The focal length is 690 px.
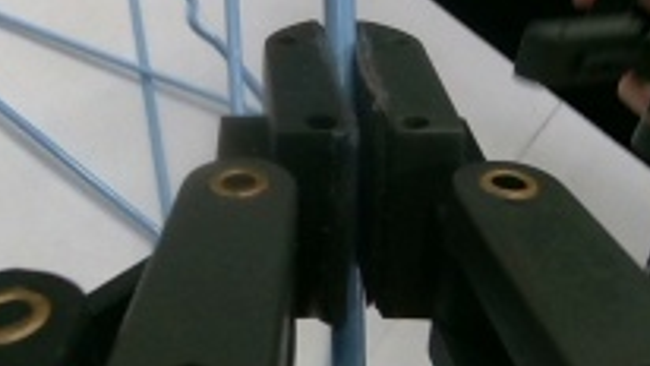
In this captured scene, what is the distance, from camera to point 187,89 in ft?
1.24

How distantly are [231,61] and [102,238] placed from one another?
146mm

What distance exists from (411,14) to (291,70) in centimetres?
45.5

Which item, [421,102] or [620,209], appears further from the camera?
[620,209]

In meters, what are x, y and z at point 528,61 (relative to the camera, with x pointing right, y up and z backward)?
(0.074, 0.045, -0.251)

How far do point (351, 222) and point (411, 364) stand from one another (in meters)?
0.26

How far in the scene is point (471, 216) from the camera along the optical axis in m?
0.08

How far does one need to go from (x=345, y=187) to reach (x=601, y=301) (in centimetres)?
3.5

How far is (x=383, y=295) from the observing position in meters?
0.09

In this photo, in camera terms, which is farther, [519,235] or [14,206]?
[14,206]

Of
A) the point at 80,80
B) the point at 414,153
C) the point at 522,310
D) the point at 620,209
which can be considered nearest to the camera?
the point at 522,310

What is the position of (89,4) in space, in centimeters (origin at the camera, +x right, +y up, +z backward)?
(-13.7, 10.3, -38.5)

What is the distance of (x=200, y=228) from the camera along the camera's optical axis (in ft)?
0.24

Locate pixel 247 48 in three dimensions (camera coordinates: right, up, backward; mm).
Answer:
(-49, 84, -423)

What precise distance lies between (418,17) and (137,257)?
327 millimetres

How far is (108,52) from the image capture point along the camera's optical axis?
0.37 meters

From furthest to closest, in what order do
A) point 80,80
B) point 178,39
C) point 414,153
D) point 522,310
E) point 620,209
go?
point 620,209 → point 178,39 → point 80,80 → point 414,153 → point 522,310

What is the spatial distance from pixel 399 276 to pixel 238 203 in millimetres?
27

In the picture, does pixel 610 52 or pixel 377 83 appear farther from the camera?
pixel 610 52

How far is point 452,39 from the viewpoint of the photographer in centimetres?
53.7

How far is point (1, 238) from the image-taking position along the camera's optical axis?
0.28 metres

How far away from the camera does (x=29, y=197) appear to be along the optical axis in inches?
11.62

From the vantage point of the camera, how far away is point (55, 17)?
367 mm
